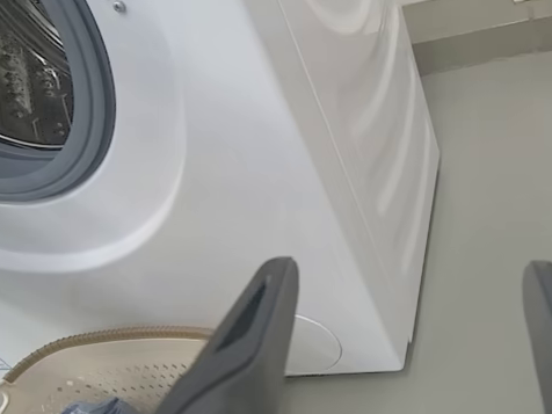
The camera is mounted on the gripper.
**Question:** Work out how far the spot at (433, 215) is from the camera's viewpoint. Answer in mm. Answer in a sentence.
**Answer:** I'd estimate 772 mm.

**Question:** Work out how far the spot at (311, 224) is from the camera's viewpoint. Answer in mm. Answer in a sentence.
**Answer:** I'd estimate 474 mm.

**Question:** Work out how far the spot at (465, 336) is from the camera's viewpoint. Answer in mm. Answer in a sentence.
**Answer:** I'd estimate 596 mm.

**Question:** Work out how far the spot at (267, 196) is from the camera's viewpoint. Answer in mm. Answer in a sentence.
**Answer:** I'd estimate 467 mm.

